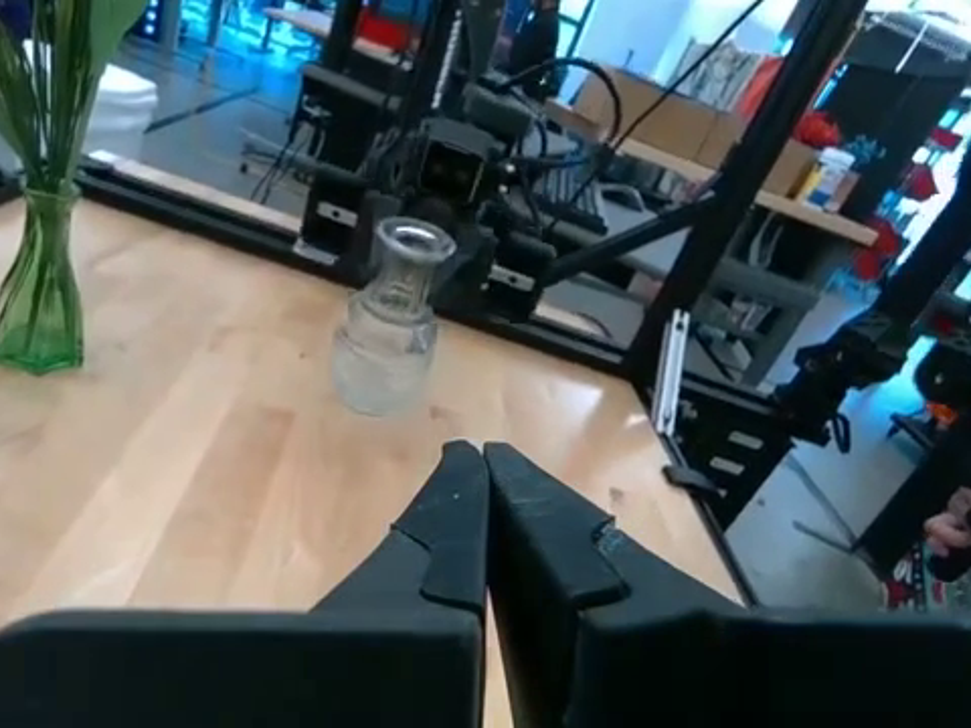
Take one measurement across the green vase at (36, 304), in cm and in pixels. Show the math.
Real size ≈ 12.5 cm
Edges: (36, 191), (36, 373)
Size in pixels = 373 - 191 = 182 px
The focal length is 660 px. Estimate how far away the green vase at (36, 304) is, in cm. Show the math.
Depth = focal length × real size / size in pixels = 660 × 12.5 / 182 = 45.3 cm
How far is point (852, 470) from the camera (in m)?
3.189
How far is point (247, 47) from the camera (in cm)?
490.5
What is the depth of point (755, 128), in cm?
67.8
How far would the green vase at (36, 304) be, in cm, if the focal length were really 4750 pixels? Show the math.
Depth = focal length × real size / size in pixels = 4750 × 12.5 / 182 = 326.2 cm
